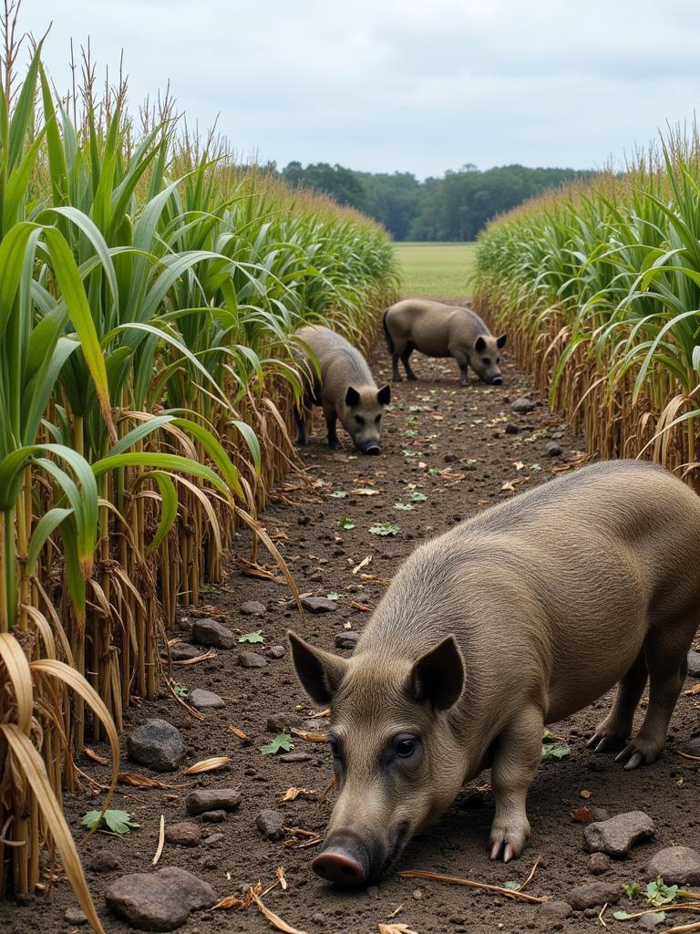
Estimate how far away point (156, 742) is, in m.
3.223
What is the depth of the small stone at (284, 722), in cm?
358.8
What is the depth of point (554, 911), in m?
2.427
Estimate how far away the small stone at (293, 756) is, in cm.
336.5
